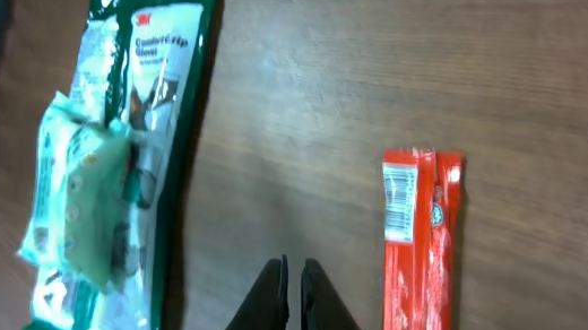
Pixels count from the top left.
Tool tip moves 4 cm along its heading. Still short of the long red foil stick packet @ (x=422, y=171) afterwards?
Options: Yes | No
Yes
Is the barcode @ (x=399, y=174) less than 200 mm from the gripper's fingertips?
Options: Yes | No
Yes
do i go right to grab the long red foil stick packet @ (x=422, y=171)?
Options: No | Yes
Yes
